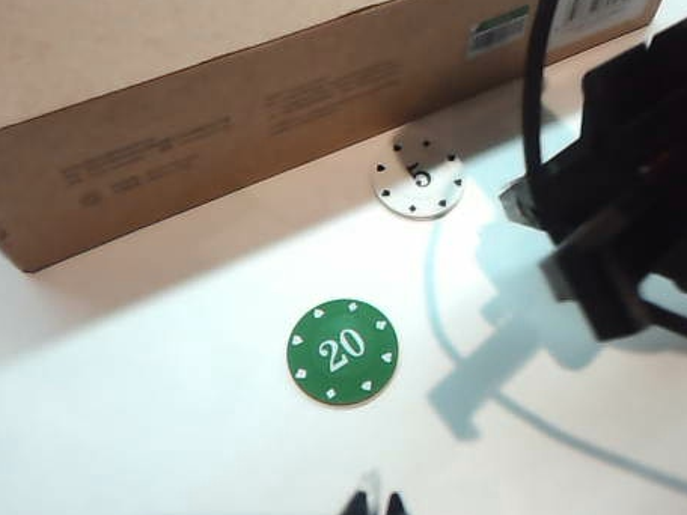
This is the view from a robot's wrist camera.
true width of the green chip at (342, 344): 4 centimetres
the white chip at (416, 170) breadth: 4 centimetres
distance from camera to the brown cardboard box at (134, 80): 20 centimetres
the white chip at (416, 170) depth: 28 centimetres
